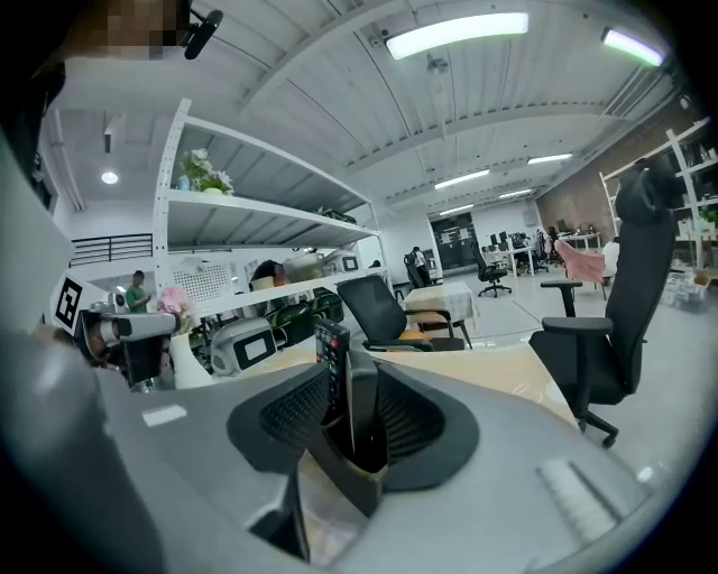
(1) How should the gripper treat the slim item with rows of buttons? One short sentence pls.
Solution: Hold it gently by its sides so no buttons get pressed.
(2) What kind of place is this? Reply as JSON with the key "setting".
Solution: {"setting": "open-plan office or workshop"}
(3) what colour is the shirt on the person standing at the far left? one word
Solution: Green
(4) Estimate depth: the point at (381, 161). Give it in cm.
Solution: 257
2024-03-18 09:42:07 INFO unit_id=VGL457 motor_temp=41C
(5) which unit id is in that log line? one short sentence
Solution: The unit id is VGL457.
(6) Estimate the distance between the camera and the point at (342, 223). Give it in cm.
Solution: 135
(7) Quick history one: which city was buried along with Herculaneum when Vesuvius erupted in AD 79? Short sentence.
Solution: Pompeii was buried in that eruption.
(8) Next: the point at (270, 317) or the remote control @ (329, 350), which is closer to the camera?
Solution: remote control @ (329, 350)
